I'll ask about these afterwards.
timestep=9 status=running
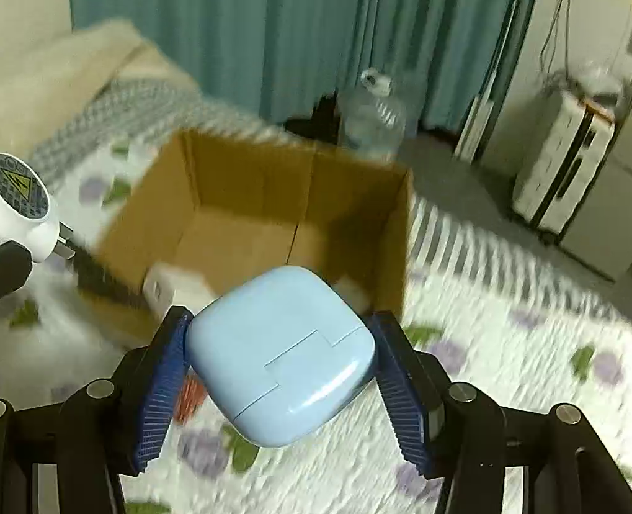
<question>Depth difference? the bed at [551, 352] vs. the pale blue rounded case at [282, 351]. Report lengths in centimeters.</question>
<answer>23.7 cm</answer>
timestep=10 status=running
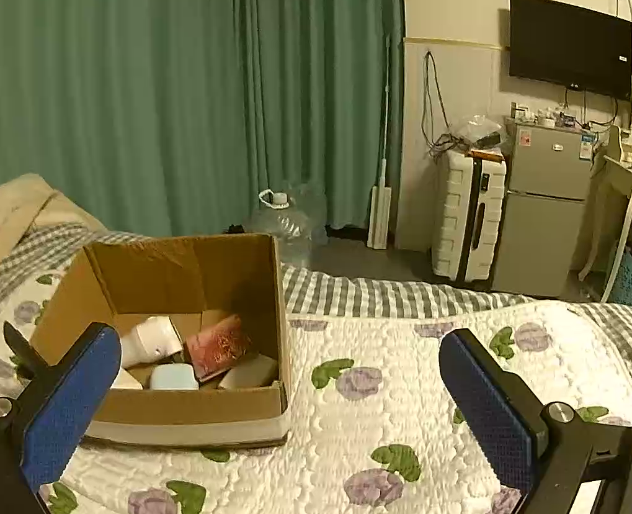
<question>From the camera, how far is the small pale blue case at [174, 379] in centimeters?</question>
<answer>34.7 cm</answer>
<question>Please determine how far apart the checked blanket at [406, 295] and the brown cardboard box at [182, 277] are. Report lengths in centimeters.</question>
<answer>28.0 cm</answer>
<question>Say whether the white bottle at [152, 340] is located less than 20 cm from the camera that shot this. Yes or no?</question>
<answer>no</answer>
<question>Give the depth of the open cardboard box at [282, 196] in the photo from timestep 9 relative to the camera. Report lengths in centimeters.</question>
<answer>38.3 cm</answer>
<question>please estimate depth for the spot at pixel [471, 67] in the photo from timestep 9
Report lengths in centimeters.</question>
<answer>174.5 cm</answer>
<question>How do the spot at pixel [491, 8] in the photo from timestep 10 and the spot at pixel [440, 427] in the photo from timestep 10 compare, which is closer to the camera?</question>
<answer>the spot at pixel [440, 427] in the photo from timestep 10</answer>
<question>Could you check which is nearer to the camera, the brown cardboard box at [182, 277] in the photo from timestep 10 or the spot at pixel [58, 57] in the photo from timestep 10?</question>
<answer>the brown cardboard box at [182, 277] in the photo from timestep 10</answer>
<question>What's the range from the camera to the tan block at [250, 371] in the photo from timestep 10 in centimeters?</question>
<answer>36.0 cm</answer>
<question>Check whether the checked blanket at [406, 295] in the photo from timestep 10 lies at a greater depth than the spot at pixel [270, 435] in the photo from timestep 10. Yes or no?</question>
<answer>yes</answer>
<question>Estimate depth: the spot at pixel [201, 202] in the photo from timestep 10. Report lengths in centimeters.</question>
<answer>187.1 cm</answer>
